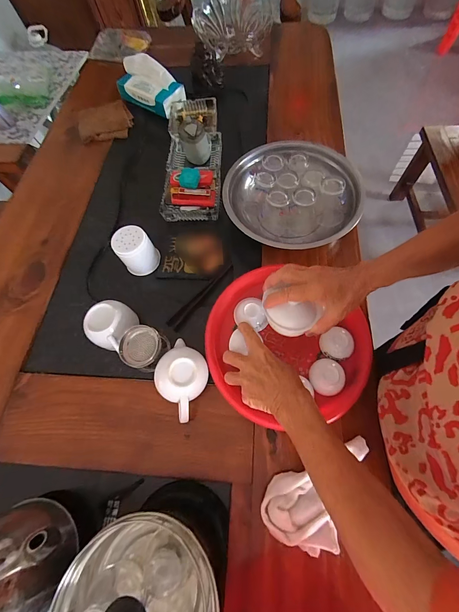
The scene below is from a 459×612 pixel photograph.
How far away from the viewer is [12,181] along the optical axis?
90.1 cm

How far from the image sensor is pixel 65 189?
0.650m

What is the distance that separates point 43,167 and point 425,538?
87.9cm

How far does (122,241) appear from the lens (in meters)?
0.513

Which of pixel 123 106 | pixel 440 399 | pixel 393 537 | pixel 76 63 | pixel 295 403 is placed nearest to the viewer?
pixel 393 537

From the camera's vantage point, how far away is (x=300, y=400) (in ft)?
1.166

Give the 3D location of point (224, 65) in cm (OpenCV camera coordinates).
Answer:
(-1.3, -70.4, 74.2)

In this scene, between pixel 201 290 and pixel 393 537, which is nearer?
pixel 393 537

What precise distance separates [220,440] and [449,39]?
8.860 ft

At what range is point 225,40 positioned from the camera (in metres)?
0.691

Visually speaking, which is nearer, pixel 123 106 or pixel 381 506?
pixel 381 506

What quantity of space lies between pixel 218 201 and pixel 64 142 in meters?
0.443

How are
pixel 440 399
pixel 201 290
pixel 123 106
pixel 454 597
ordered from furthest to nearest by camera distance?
pixel 123 106, pixel 201 290, pixel 440 399, pixel 454 597

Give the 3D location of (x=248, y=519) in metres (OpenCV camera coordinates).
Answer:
(0.029, 0.275, 0.427)

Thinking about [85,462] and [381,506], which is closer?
[381,506]

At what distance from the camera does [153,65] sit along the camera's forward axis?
2.162ft

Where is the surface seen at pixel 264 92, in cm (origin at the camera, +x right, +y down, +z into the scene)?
(10.9, -66.7, 79.8)

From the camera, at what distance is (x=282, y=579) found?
44.2 cm

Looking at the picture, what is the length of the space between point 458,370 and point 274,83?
3.231ft

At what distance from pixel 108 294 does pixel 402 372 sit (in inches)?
19.57

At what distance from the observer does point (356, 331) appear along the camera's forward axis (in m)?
0.456

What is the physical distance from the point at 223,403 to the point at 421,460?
0.263 m

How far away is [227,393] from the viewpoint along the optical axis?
1.458ft
